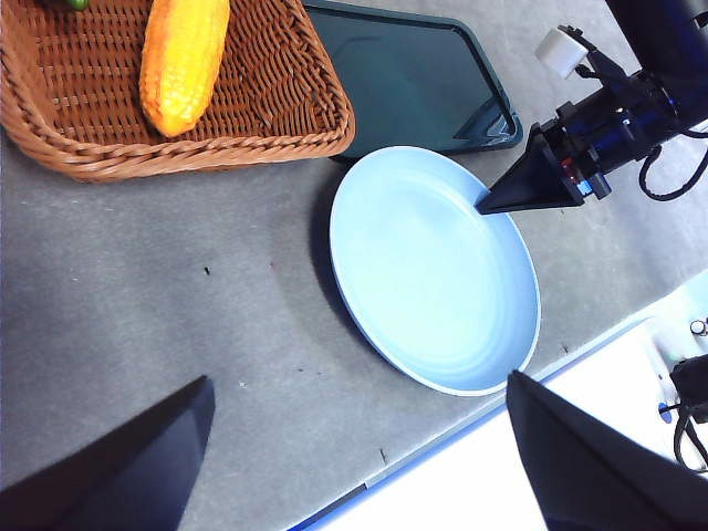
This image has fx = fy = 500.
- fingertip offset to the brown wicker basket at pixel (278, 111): 61 millimeters to the left / 49 millimeters up / 269 millimeters forward
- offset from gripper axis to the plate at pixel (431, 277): 55 millimeters to the right / 79 millimeters down
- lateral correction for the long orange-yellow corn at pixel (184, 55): Left
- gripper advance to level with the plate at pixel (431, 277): 270 millimeters
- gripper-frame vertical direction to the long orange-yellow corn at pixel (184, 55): Up
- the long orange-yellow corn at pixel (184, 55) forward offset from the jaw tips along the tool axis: 211 millimeters
